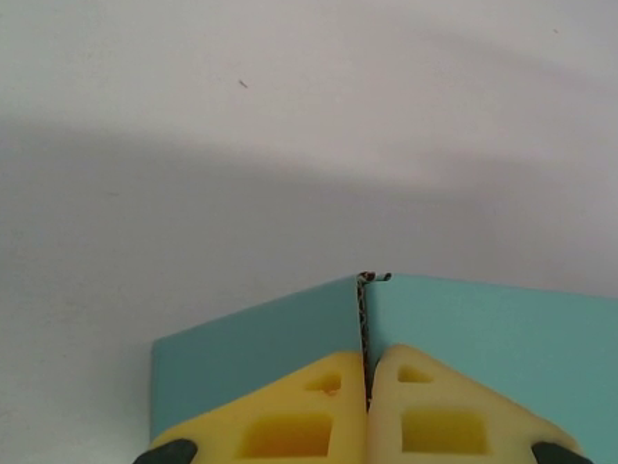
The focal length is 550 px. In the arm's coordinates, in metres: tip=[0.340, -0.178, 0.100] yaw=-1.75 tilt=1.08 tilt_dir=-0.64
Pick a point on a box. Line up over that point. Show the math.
Box: pixel (545, 348)
Going straight down, the gripper lands at: (166, 407)
Offset right in the image ≈ 0.054 m
Offset up in the image ≈ 0.011 m
Image right, in the arm's axes = (cos(yaw), sin(yaw)) = (cos(-1.75), sin(-1.75)) = (-0.178, -0.984)
Image up, in the arm's axes = (-sin(yaw), cos(yaw)) = (0.984, -0.178)
Move = offset right × image right + offset up × image up = 0.054 × (-0.178, -0.984) + 0.011 × (0.984, -0.178) = (0.001, -0.055) m
Target = tip + move = (0.340, -0.178) + (0.001, -0.055) = (0.341, -0.233) m
Length of the move = √(0.001² + (-0.055)²) = 0.055 m
Lined up before the move (within 0.02 m)? 0.055 ≥ 0.02, so no
